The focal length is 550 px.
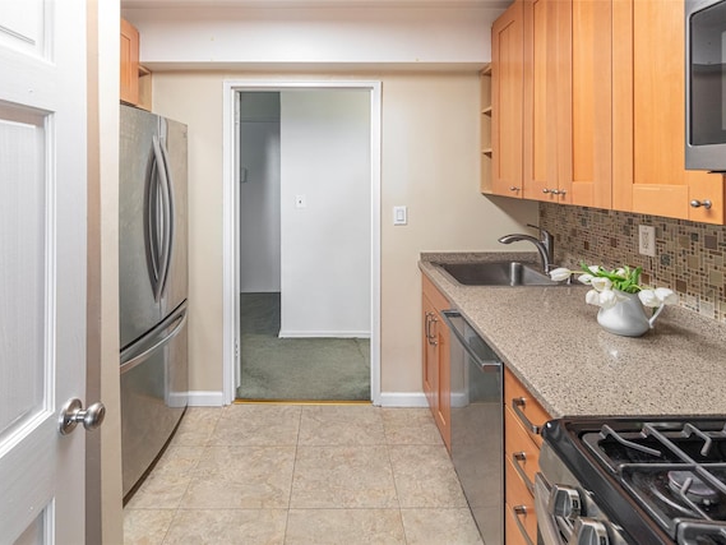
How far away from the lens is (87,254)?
1075 millimetres

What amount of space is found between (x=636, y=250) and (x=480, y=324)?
2.70 ft

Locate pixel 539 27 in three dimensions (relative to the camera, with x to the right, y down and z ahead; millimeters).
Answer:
(760, -1058, 2379)

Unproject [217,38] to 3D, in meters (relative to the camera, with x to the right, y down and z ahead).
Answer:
(-0.83, -1.33, 3.11)

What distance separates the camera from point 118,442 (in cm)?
140

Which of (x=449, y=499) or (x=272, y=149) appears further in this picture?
(x=272, y=149)

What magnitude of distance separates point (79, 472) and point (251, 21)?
2769 mm

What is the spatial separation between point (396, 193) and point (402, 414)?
4.49ft

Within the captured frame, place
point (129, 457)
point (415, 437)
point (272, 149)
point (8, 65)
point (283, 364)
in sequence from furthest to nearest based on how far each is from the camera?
point (272, 149), point (283, 364), point (415, 437), point (129, 457), point (8, 65)

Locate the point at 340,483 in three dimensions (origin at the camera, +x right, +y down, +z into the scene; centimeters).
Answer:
(-11, 97, 252)

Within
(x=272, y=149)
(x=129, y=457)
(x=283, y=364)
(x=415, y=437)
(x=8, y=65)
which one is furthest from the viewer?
(x=272, y=149)

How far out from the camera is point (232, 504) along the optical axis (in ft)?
7.68

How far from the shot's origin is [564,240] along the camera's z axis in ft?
9.96

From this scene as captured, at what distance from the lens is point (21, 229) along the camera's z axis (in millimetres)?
813

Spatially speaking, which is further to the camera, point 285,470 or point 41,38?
point 285,470

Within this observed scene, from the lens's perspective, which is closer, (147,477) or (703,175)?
(703,175)

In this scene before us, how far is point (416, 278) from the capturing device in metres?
3.48

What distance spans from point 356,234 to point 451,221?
4.99ft

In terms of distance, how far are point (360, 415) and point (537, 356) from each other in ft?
6.53

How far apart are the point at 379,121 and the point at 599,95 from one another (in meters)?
1.75

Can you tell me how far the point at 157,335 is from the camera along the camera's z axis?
266cm

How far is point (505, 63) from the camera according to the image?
2875 millimetres

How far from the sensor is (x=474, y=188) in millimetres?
3452
